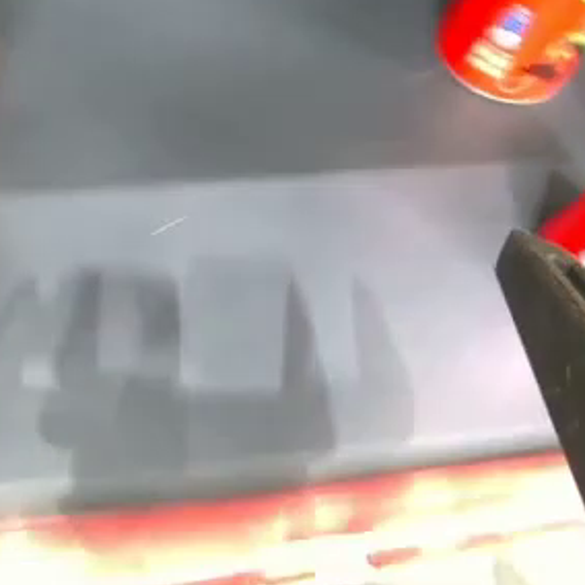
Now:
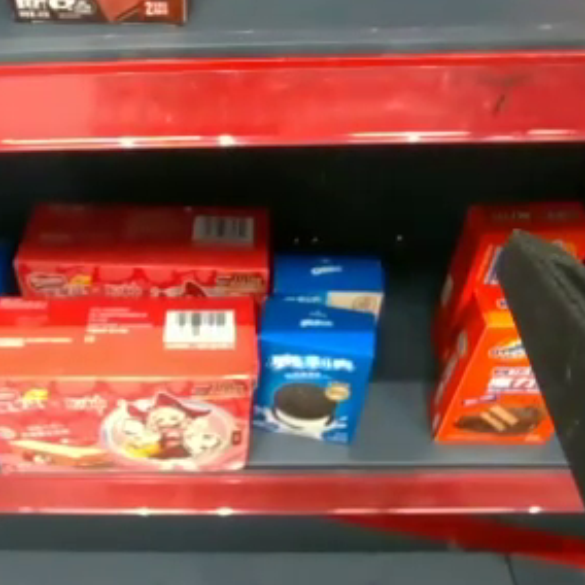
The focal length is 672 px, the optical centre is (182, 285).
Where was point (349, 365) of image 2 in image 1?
hidden
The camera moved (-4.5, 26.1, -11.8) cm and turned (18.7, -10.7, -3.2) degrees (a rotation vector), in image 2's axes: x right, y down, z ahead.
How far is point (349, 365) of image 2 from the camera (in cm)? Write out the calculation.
Match in image 1: hidden, so can't triangulate
Depth by eye: about 56.8 cm
